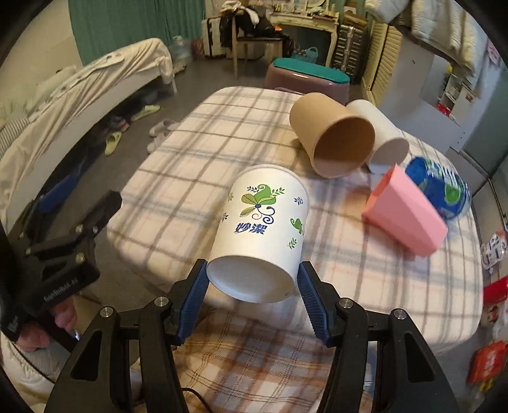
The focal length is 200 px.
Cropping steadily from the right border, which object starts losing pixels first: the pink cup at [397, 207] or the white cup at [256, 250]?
the pink cup
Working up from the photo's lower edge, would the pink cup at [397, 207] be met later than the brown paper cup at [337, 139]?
no
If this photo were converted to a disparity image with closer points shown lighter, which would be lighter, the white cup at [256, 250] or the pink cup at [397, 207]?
the white cup
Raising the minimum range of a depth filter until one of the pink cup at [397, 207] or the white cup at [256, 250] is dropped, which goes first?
the white cup
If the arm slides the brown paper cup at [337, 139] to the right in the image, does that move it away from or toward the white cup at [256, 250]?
away from
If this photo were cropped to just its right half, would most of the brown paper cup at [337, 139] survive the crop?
yes
